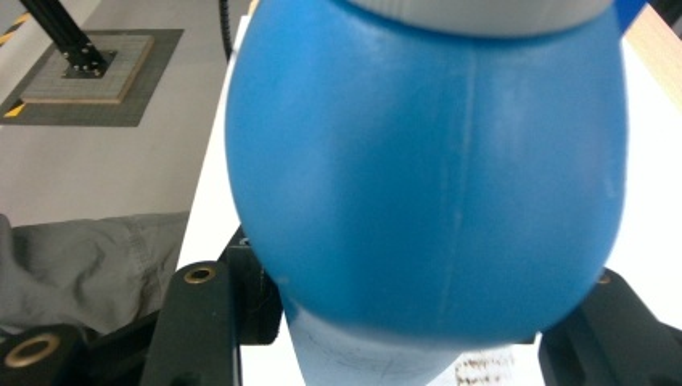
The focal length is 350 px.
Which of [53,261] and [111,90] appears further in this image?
[111,90]

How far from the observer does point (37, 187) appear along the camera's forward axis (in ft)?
3.88

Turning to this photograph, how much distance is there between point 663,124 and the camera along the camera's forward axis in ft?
1.19

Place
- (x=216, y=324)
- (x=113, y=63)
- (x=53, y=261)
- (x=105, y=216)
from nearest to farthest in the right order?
(x=216, y=324) → (x=53, y=261) → (x=105, y=216) → (x=113, y=63)

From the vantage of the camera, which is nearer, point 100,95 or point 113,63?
point 100,95

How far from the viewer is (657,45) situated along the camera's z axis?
17.04 inches

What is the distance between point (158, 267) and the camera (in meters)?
0.42

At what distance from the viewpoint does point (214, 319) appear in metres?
0.06

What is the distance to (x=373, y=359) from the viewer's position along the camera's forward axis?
7.4 centimetres

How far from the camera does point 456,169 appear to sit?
0.148 ft

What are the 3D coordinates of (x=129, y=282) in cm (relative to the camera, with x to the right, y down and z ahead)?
(-24.4, 10.4, 40.2)

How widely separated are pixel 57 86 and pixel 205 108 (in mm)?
648

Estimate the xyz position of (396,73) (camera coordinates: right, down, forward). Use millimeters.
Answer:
(7, -15, 43)

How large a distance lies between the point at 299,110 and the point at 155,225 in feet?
1.53

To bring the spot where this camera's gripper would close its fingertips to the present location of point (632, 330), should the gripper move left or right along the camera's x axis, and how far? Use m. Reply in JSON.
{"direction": "right", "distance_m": 0.042}

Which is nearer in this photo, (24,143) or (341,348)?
(341,348)

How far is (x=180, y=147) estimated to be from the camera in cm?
124.2

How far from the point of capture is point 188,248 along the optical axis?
0.31 metres

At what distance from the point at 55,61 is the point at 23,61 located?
0.17m

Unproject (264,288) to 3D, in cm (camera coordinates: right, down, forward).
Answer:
(-1.8, 2.2, 8.1)

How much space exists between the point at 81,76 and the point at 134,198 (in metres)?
0.70

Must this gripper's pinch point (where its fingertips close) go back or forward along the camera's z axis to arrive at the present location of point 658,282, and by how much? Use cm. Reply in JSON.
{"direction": "forward", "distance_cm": 16.4}

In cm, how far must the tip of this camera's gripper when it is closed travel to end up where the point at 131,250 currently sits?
40.9

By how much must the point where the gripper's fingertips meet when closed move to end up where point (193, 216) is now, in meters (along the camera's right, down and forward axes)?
(-0.146, 0.016, 0.214)

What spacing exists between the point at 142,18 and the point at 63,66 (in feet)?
1.42

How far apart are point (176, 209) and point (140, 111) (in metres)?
0.51

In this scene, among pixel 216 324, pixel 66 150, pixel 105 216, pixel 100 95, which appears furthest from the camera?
pixel 100 95
